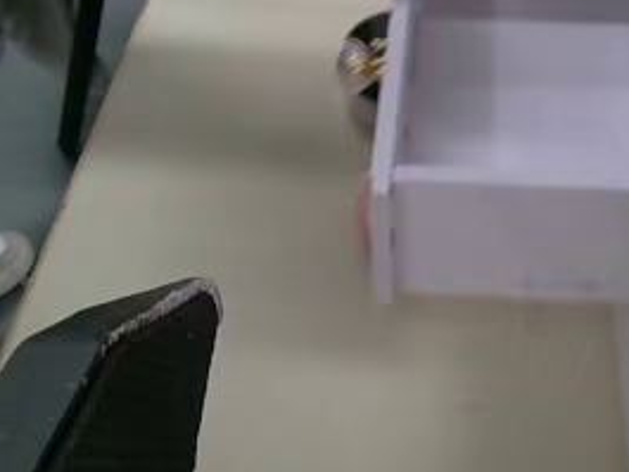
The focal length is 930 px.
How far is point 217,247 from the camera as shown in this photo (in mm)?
373

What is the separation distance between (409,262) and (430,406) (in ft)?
0.272

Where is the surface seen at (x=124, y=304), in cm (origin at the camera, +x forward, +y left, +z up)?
(9.1, 1.7, -0.6)

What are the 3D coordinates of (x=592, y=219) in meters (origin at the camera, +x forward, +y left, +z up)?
(0.232, -0.071, 0.004)

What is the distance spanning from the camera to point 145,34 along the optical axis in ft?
1.531

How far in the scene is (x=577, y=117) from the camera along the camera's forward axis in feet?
0.965

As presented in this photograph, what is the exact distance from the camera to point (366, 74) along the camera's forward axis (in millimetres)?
296

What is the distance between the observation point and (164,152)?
1.349ft

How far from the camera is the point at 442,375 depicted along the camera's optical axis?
325 millimetres

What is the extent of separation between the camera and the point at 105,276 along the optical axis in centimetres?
37.0

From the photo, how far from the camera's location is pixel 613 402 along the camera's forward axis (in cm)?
31.2

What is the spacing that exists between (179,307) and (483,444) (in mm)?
231

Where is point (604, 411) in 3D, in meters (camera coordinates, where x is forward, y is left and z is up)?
(0.310, -0.098, -0.060)

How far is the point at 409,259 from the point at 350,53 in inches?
3.14

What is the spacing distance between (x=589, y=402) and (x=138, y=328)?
258 mm

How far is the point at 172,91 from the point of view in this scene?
0.436m

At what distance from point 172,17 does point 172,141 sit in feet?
0.291
